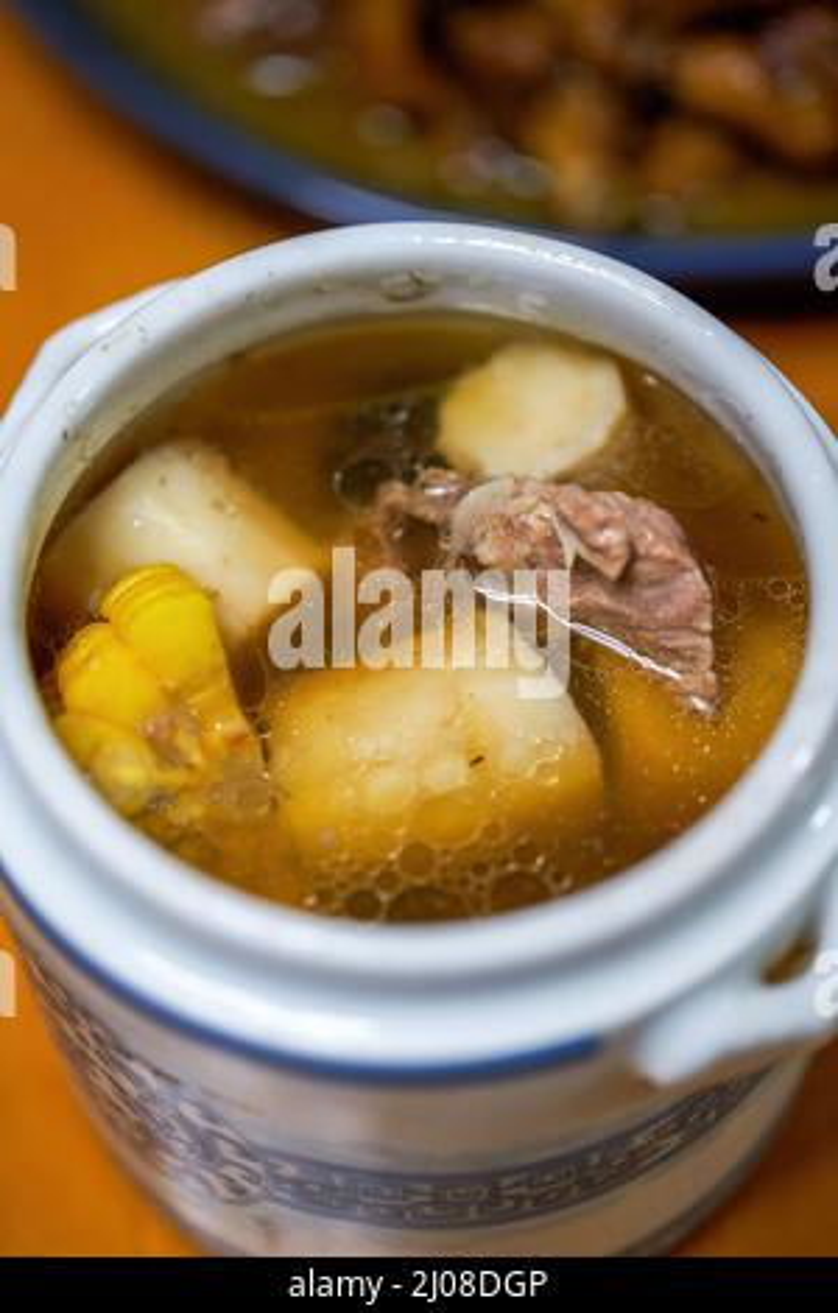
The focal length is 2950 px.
What distance is the yam chunk at (428, 764) from the camera at, in inches? Format: JSON
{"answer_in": 14}
What distance is the meat piece at (596, 554) from the camera at, in inches? Format: JSON
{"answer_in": 15}
What distance is the surface at (12, 655) from the camera at, in inches? Format: JSON
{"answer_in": 14}
What distance is the surface at (127, 372) from the camera at, in inches? Format: JSON
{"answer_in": 15}
What distance is the surface at (671, 632) from the camera at, in inches? Format: JSON
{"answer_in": 15}
What distance is the surface at (663, 437) from the camera at, in inches? Format: JSON
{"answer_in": 16}
Taking depth into account, what's the distance between the surface at (663, 437) and the surface at (127, 372), in inches? Format: JSON
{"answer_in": 3}
